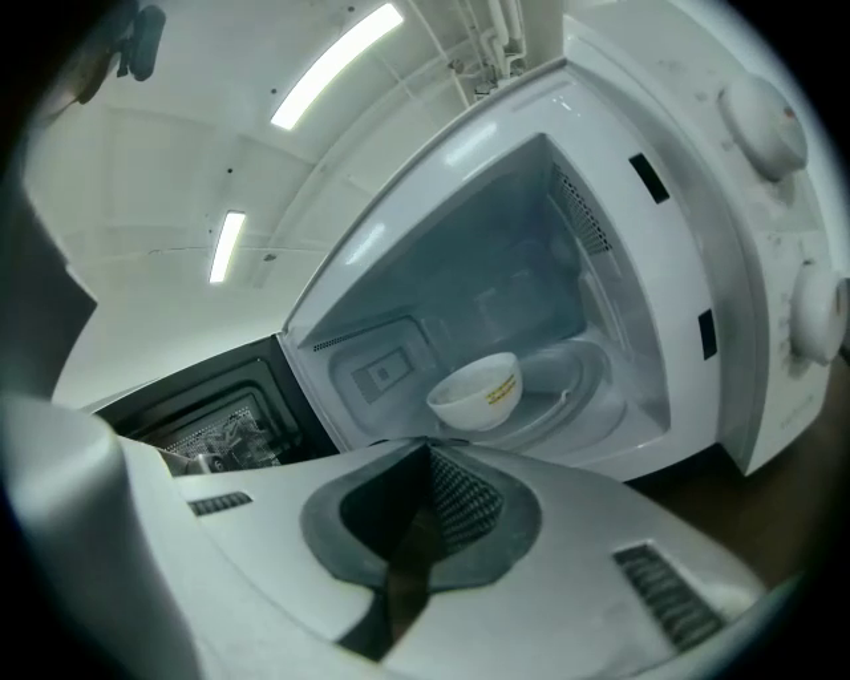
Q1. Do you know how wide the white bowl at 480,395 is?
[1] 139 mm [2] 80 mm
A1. 2

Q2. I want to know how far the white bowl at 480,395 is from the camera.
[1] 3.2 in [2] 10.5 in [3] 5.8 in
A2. 3

